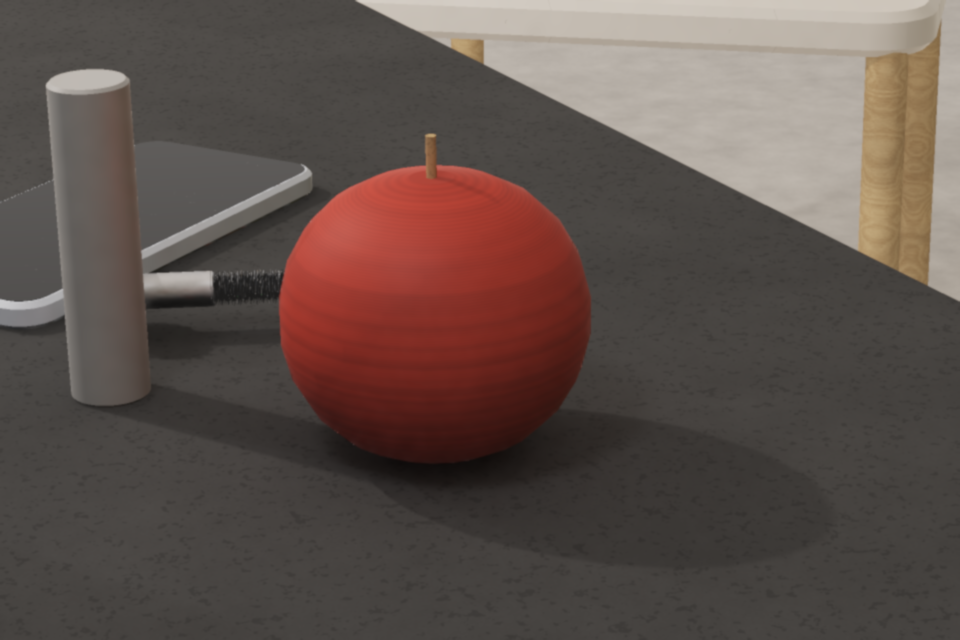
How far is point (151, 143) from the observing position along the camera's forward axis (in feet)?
2.693

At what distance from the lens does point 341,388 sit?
0.571 m

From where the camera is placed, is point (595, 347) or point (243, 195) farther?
point (243, 195)

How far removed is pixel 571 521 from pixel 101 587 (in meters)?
0.107

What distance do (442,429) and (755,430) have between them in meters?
0.088

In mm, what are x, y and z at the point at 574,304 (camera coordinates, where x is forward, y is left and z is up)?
(580, -22, 4)

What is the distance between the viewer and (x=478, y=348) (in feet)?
1.843

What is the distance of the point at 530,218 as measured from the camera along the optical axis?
1.896 feet

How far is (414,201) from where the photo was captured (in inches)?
22.56

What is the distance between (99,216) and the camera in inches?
24.23

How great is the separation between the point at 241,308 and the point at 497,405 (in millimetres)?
150

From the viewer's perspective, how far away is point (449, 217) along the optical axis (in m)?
0.569

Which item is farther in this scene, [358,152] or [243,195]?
[358,152]

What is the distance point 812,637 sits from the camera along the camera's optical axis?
1.690ft

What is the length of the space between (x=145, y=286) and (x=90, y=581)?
14.6 centimetres

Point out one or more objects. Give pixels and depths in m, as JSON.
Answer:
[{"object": "cylinder", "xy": [99, 236], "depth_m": 0.617}]

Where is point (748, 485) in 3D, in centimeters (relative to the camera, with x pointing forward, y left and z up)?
(58.5, -6.3, -3.9)
